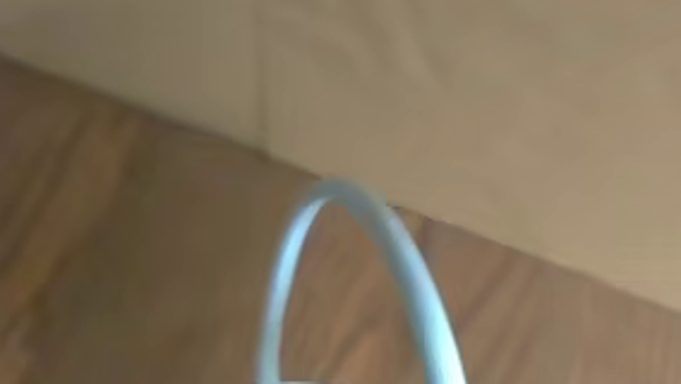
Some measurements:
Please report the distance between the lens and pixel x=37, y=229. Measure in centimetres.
51.7 centimetres.

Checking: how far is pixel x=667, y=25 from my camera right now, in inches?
12.7 inches.

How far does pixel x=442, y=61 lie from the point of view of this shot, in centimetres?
40.1 centimetres.

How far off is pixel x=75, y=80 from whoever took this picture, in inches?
22.6 inches.

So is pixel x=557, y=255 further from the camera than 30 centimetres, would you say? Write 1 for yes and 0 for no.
1

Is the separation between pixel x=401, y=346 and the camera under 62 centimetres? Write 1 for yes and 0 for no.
1

